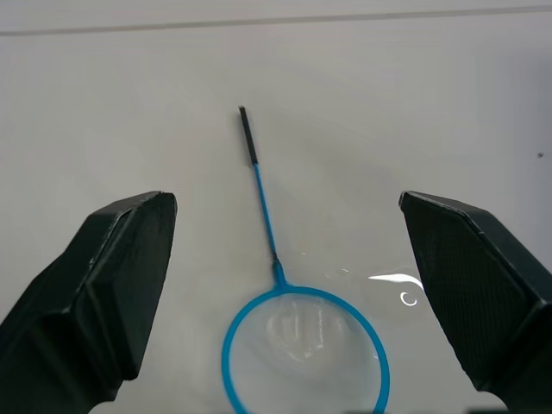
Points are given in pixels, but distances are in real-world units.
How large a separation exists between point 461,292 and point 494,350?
0.012 m

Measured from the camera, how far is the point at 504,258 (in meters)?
0.062

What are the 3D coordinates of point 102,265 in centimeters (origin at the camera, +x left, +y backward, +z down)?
(3.1, -6.0, 1.1)

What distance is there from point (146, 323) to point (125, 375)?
0.011 m

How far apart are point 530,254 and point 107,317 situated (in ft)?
0.260

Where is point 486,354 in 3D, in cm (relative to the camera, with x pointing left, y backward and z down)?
(-4.2, -6.5, 2.9)

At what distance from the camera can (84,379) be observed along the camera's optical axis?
0.061 m

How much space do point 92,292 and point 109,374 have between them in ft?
0.059

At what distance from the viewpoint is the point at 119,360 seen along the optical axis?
0.067 meters

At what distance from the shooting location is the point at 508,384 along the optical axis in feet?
0.204

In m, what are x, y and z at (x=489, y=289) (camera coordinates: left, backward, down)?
(-0.041, -0.065, 0.016)

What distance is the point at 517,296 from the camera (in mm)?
59

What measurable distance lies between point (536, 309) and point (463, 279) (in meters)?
0.016

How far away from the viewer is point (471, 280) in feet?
0.227

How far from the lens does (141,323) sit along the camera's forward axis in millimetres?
72

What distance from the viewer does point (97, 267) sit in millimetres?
60

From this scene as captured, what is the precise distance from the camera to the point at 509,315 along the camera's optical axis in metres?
0.060
